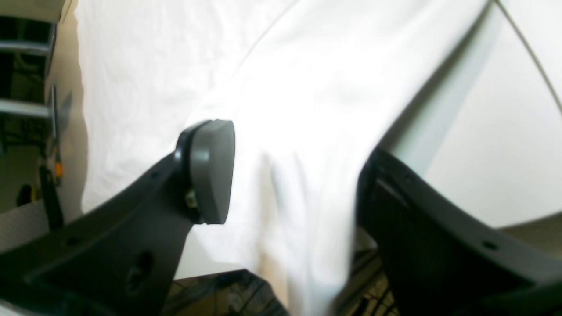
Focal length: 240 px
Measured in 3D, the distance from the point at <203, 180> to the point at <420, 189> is 70mm.
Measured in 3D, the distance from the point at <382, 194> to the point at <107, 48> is 523mm.
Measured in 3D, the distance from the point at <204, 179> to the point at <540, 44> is 125mm.
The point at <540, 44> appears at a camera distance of 80mm.
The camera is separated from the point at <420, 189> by 70mm.
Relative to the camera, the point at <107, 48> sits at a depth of 421mm.
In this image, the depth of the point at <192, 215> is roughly 91mm.
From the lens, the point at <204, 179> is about 85mm away.
